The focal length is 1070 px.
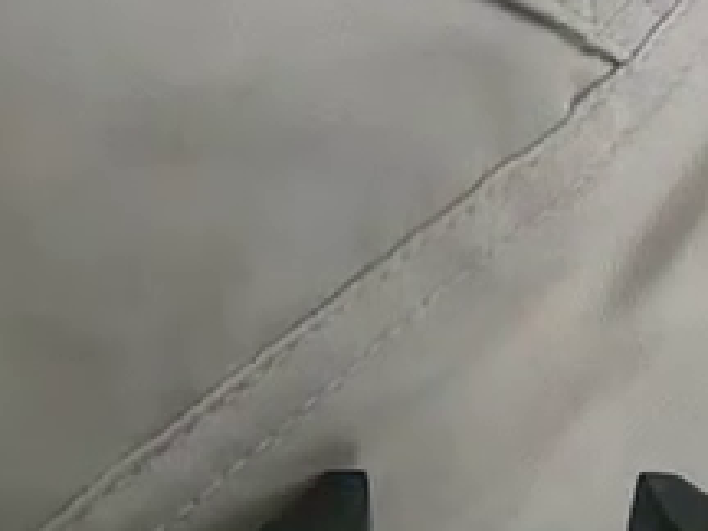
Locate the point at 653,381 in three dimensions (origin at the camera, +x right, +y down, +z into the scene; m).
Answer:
(0.040, 0.016, 0.142)

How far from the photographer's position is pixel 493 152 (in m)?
0.13

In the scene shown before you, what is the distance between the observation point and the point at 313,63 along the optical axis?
11.7cm

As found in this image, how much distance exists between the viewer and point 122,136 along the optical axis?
110 millimetres

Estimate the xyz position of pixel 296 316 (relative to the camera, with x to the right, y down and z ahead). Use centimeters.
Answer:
(-0.6, 0.6, 11.6)

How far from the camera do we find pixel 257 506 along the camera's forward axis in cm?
11.6

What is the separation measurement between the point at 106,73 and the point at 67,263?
0.02 m

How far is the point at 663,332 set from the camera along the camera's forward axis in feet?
0.47

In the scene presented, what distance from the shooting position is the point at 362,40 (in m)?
0.12

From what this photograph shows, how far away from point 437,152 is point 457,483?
4.0 centimetres

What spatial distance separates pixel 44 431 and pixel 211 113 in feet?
0.12

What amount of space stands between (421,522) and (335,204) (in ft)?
0.13

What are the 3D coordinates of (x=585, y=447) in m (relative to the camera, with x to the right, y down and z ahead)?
(0.030, 0.024, 0.137)

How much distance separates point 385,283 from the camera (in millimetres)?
120

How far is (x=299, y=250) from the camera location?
117 mm

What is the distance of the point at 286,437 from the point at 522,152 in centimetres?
4.4

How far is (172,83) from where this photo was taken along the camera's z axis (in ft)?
0.37
